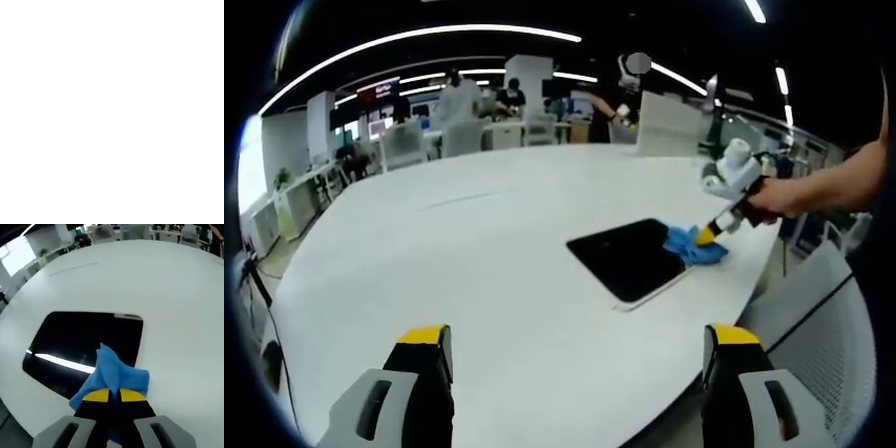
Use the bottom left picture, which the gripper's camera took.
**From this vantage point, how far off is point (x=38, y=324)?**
0.245 metres

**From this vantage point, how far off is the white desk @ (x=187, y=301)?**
0.187 metres

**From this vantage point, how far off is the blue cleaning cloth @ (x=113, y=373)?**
0.115 metres

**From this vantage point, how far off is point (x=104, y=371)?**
0.118 metres

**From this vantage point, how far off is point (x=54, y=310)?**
0.257 metres

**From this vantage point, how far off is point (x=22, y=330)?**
0.254 metres

